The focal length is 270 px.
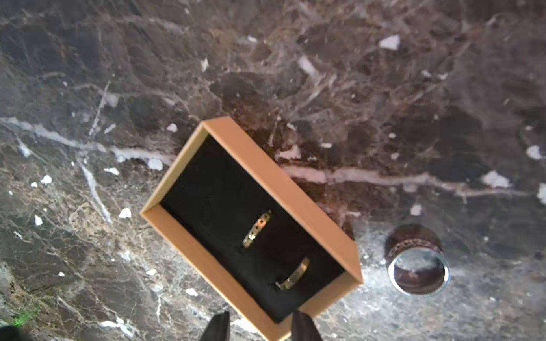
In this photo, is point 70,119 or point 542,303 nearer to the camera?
point 542,303

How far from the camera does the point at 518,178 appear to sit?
9.9cm

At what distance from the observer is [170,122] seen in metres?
0.122

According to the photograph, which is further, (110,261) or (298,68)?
(110,261)

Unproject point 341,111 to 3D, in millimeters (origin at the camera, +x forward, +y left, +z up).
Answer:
(105, -26, 21)

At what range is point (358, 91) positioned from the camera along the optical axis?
0.102m

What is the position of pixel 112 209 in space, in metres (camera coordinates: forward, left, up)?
(0.144, 0.090, -0.021)

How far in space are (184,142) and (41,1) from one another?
92mm

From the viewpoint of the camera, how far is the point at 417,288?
11.7cm

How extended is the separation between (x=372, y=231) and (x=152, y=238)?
11.3 cm

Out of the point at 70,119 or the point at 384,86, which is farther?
the point at 70,119

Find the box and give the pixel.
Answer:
(293,192)

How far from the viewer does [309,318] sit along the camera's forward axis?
0.092m

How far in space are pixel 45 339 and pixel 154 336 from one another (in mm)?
106

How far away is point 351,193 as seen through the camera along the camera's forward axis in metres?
0.113

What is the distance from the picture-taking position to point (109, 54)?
0.391 ft

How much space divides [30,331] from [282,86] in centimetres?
25.9

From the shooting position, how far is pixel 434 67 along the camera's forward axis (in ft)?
0.312
